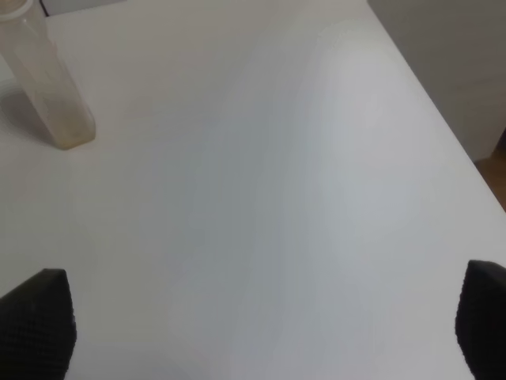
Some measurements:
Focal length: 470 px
The distance separating the bottle at [27, 49] from the fingertips is 0.372 m.
